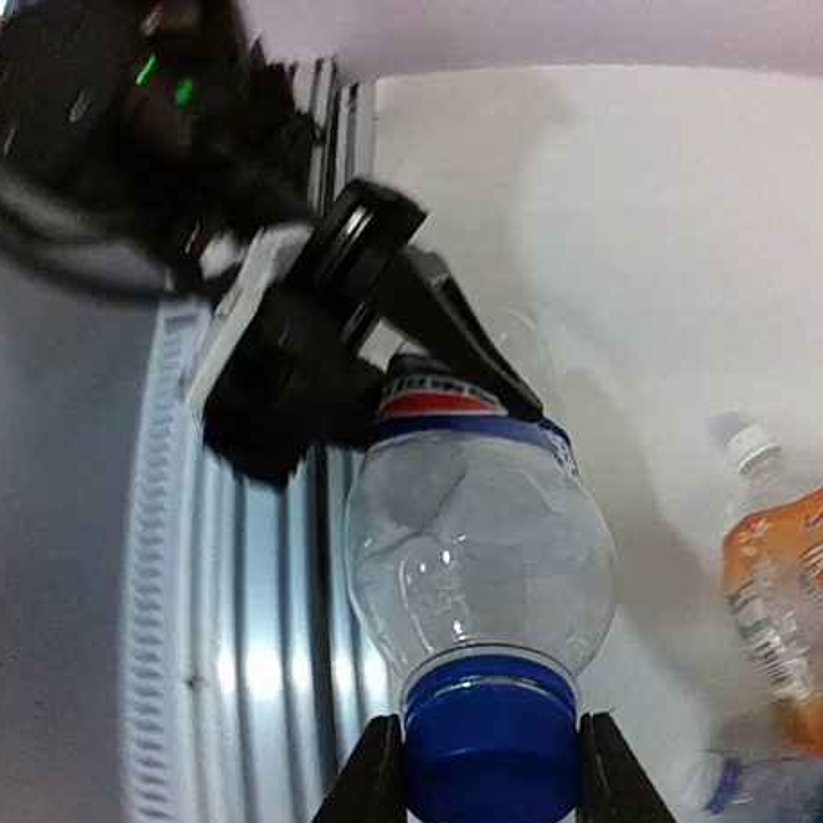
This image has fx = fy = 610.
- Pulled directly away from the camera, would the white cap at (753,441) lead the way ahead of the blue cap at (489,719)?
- yes
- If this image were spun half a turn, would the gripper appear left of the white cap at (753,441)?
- no
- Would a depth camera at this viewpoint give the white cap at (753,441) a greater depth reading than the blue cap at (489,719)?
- yes
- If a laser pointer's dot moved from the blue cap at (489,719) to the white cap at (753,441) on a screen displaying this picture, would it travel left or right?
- right
